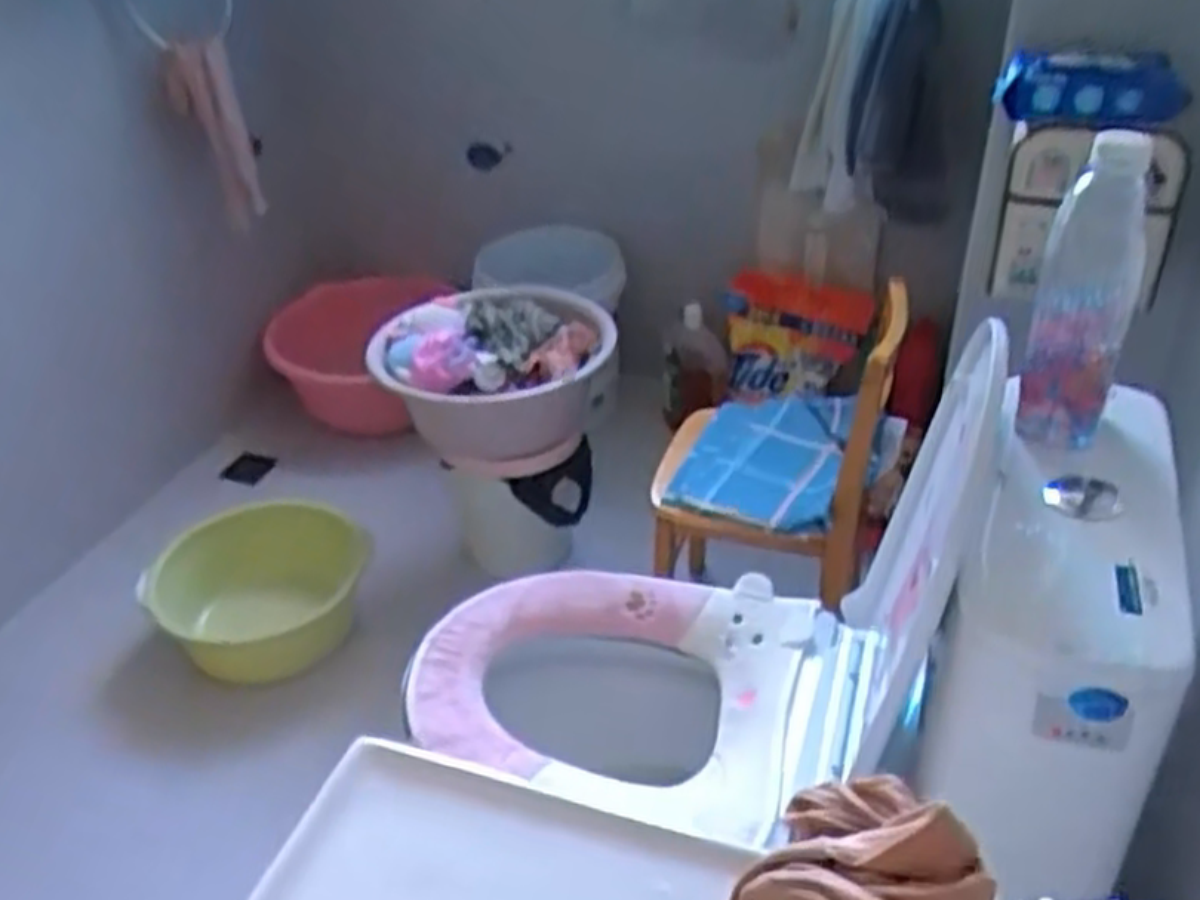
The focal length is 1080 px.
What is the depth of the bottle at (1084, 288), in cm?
85.5
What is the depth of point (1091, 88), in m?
1.093
